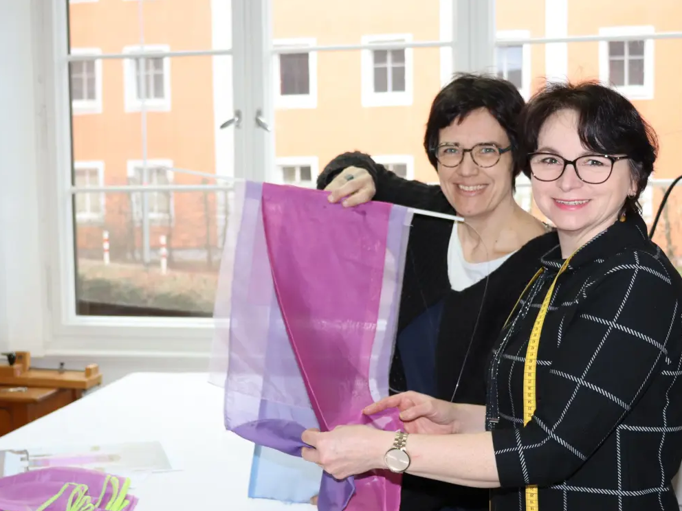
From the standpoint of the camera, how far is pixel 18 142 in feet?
11.7

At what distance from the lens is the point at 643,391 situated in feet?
3.92

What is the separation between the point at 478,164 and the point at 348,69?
183cm

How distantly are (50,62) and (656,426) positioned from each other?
3.05 m

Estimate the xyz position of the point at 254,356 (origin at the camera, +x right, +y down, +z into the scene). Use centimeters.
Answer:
(-15, 18, 163)

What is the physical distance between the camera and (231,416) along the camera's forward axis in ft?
5.26

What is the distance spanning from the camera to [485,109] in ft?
5.74

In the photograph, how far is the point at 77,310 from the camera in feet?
12.4

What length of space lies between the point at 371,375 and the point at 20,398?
1812 mm

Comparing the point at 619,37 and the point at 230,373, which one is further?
the point at 619,37

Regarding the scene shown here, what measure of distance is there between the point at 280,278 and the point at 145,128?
214cm

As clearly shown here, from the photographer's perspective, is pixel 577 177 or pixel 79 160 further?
pixel 79 160

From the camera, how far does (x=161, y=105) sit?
11.9ft

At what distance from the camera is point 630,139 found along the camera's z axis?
1255mm

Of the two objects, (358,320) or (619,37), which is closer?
(358,320)

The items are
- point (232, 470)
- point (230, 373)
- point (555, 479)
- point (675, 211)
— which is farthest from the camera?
point (675, 211)

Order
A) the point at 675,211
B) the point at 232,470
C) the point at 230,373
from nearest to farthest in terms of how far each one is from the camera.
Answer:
the point at 230,373 < the point at 232,470 < the point at 675,211

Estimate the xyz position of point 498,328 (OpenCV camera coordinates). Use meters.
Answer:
(0.29, 0.13, 1.69)

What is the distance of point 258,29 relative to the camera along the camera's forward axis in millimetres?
3501

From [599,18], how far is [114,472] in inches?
92.2

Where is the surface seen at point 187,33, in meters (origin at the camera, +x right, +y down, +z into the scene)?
(-0.59, -0.86, 3.59)

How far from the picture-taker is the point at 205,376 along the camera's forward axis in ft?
9.93

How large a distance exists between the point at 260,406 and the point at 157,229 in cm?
218
